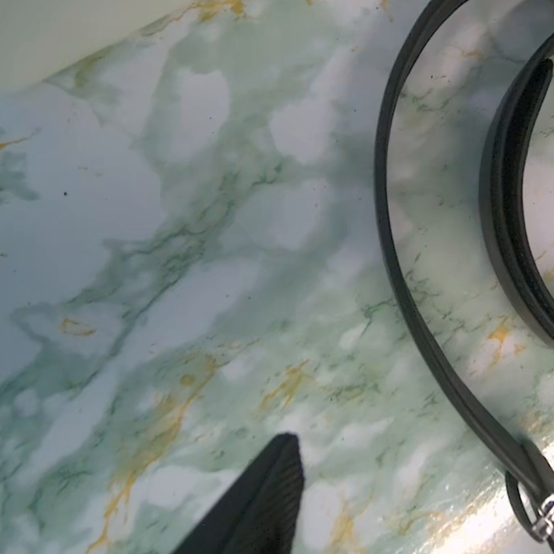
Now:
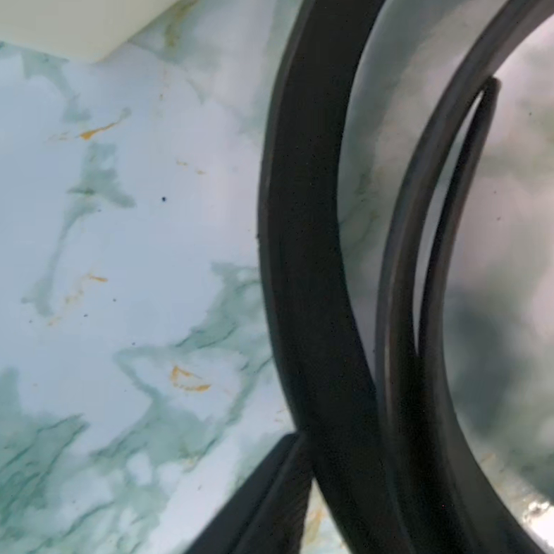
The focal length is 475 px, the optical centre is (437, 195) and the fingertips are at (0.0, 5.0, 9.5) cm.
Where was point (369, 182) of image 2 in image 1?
[229, 182]
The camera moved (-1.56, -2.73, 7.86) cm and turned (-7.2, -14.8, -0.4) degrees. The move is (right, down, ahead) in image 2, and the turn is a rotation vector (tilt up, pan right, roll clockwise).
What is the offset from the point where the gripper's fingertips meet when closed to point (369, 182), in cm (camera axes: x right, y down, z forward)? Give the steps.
Match in image 1: (229, 182)
Lens distortion: small
Without the rotation = (229, 182) rotated by (7.2, 14.8, 0.4) degrees = (362, 124)
Shift in y = 124 − 182 = -58 px
Pixels from centre = 124 − 195 = -71 px
Depth = (focal length × move down − pixels from centre × move ahead) ÷ shift = (475 × (-2.73) − (-71) × 7.86) ÷ (-58) = (-1296.75 − (-558.06)) ÷ (-58) = -738.69 ÷ (-58) = 12.7 cm
Right of the camera = (x − centre x) × depth ÷ focal length = (369 − 437) × 12.7 ÷ 475 = -1.8 cm
Down from the camera = (y − centre y) × depth ÷ focal length = (182 − 195) × 12.7 ÷ 475 = -0.3 cm
Offset = (right, down, depth) − fingertips = (-1.8, -0.3, 12.7) − (0.0, 5.0, 9.5) = (-1.8, -5.3, 3.2) cm
Between the fingers? no
